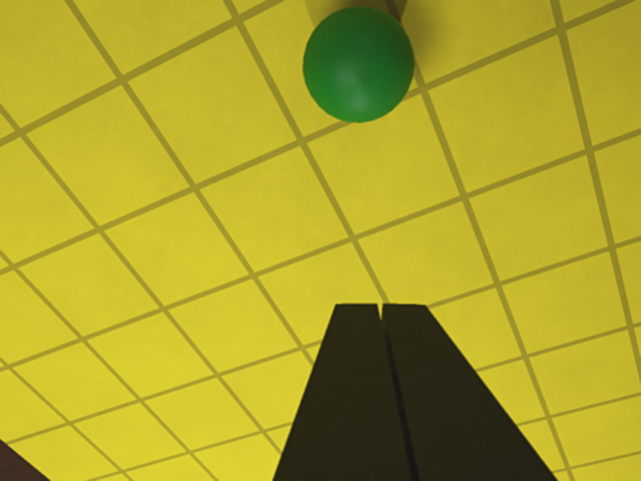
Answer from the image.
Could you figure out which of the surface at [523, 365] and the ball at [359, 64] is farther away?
The surface at [523, 365].

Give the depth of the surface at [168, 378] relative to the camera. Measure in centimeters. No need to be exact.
35 cm.

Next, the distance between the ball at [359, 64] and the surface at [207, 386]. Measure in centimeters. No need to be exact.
23 cm.

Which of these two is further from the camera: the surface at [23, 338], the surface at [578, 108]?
The surface at [23, 338].

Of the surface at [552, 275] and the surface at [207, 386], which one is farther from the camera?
The surface at [207, 386].

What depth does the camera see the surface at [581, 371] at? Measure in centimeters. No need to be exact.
33 cm.

